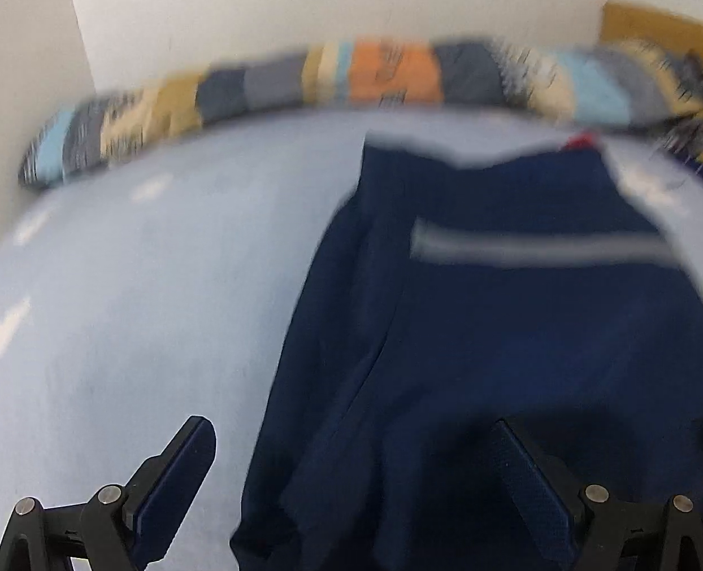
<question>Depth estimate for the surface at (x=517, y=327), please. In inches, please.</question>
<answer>5.4 inches, roughly.</answer>
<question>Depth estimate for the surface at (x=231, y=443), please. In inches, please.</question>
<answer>6.1 inches, roughly.</answer>
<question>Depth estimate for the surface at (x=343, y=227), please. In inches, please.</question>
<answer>8.1 inches, roughly.</answer>
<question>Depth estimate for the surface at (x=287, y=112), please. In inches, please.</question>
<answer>23.6 inches, roughly.</answer>
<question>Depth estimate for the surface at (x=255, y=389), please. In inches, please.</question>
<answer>7.0 inches, roughly.</answer>
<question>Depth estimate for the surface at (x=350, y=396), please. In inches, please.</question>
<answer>4.9 inches, roughly.</answer>
